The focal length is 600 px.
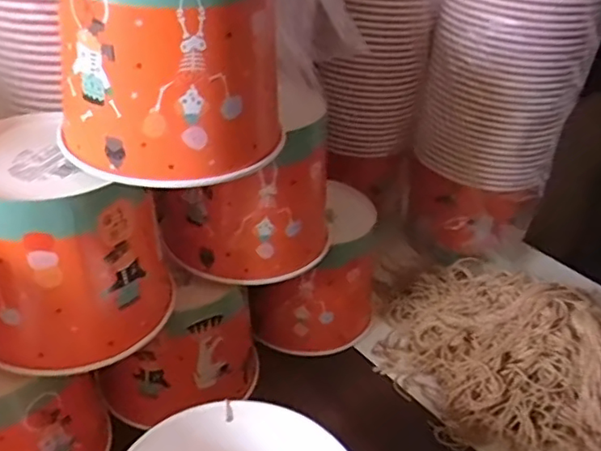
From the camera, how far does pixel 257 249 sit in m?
0.50

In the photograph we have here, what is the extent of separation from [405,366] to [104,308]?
1.148 feet

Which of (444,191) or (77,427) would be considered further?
(444,191)

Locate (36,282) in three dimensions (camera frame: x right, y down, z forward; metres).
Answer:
(-0.173, 0.038, 0.385)

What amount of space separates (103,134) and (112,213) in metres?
0.05

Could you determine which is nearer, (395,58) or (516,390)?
(516,390)

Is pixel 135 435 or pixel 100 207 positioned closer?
pixel 100 207

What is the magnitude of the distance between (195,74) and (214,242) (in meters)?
0.19

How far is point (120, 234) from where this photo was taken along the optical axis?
401mm

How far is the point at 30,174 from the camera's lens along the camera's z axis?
40.3 centimetres

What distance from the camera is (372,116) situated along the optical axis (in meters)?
0.75

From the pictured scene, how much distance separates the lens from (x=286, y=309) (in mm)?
627

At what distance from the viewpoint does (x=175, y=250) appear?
0.54 meters

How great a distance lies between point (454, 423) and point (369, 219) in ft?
0.72

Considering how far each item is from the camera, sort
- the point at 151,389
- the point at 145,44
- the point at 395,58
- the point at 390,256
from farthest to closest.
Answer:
the point at 390,256, the point at 395,58, the point at 151,389, the point at 145,44

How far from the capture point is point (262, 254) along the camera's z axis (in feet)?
1.66

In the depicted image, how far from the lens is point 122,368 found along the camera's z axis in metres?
0.53

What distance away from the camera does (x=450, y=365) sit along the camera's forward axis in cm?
60.9

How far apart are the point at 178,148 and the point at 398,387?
0.38 metres

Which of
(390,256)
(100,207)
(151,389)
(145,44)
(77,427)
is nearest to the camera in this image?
(145,44)

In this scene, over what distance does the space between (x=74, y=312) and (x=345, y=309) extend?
0.31 m

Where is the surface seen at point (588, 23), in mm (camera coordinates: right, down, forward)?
(303, -213, 650)

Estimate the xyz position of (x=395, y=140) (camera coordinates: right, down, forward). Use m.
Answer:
(0.118, -0.105, 0.758)
